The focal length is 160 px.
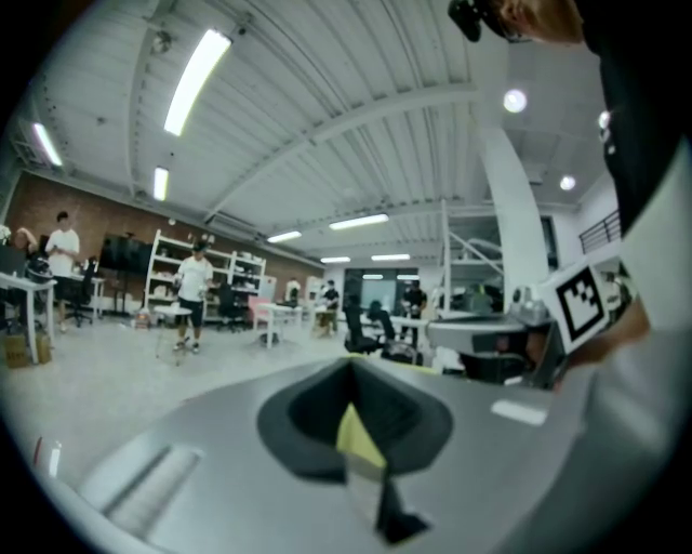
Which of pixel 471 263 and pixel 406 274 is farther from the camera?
pixel 406 274

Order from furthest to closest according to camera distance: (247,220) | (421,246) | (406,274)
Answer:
(406,274) > (421,246) > (247,220)

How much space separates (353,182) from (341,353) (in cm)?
307.9

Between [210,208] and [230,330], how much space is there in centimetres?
296.8

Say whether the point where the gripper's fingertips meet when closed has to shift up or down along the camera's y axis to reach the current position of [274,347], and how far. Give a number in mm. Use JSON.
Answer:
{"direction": "down", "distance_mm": 1255}

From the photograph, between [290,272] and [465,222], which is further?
[290,272]

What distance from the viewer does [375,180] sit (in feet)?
7.497

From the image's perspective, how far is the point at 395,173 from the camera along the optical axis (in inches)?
82.83

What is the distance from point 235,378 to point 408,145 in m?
3.462

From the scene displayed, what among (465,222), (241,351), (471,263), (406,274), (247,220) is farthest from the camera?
(406,274)

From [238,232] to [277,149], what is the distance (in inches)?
117.27

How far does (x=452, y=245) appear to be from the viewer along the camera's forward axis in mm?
1896

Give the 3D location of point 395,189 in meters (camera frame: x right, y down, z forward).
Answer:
(0.785, -1.482, 2.474)

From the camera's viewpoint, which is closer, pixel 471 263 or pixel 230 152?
pixel 471 263

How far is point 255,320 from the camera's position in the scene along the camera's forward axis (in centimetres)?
283.6

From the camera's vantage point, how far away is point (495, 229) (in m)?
1.289

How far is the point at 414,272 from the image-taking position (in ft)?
17.443

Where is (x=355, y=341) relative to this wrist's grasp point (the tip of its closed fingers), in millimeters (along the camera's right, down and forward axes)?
(87, 809, 2027)

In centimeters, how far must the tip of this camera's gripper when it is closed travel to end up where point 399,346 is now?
198.5

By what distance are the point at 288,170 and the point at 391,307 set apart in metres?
4.928

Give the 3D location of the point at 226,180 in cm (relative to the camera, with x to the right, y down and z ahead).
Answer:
(-215.4, -174.1, 222.7)

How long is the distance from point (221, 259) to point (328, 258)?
3435 mm

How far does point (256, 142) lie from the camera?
156.9cm

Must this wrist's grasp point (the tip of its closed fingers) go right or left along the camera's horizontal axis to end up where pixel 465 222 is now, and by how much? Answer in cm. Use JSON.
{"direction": "right", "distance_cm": 109.3}

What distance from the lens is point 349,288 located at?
6.235 metres

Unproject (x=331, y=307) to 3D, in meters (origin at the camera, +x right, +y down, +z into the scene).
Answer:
(-0.439, 0.772, 4.183)

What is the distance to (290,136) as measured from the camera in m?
1.543
